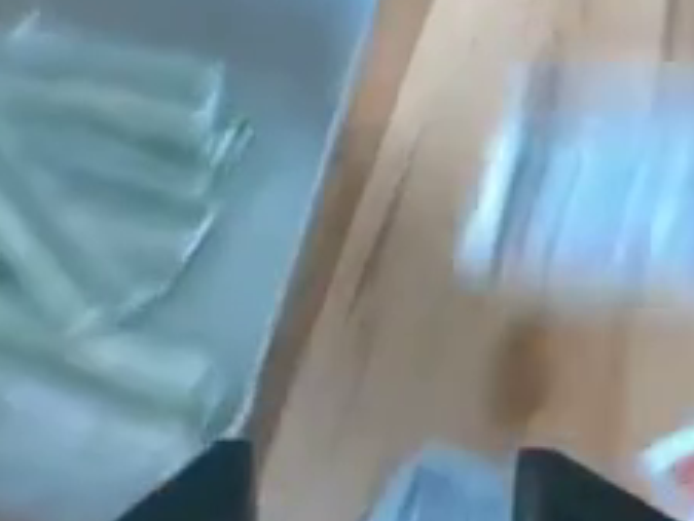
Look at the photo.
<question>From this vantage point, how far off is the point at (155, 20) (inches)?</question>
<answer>About 13.4in.</answer>
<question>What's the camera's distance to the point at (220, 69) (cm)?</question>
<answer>The point at (220, 69) sits about 34.6cm away.</answer>
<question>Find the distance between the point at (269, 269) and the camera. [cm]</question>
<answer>Around 30.9cm.</answer>
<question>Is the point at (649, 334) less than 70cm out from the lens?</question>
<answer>Yep</answer>
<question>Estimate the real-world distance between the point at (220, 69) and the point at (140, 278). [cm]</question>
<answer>8.8cm</answer>
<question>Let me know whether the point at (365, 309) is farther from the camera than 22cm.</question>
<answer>Yep</answer>
